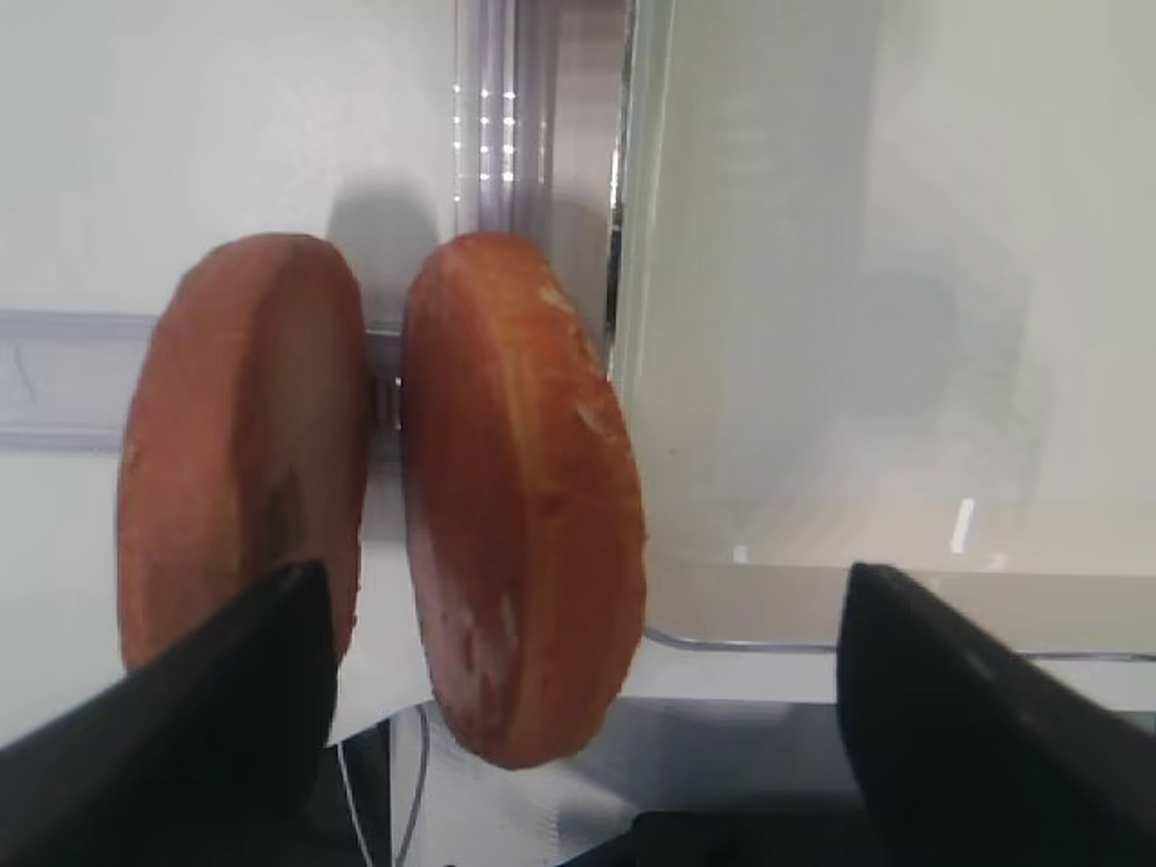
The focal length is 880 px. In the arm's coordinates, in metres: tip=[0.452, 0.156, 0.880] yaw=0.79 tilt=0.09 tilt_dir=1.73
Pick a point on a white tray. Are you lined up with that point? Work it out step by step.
White tray: at (811, 271)
Spot straight below the gripper: (584, 578)
Offset right in the picture: about 0.061 m
Offset up in the picture: about 0.027 m
Picture right, in the arm's axes = (cos(yaw), sin(yaw)) = (cos(0.79), sin(0.79)) = (0.704, 0.710)
Picture up, in the arm's axes = (-sin(yaw), cos(yaw)) = (-0.710, 0.704)
Move = offset right * picture right + offset up * picture up = 0.061 * (0.704, 0.710) + 0.027 * (-0.710, 0.704) = (0.024, 0.062) m
Goal = tip + move = (0.452, 0.156) + (0.024, 0.062) = (0.476, 0.218) m
Length of the move = sqrt(0.024^2 + 0.062^2) = 0.066 m
Lined up (within 0.02 m)? 0.066 >= 0.02, so no
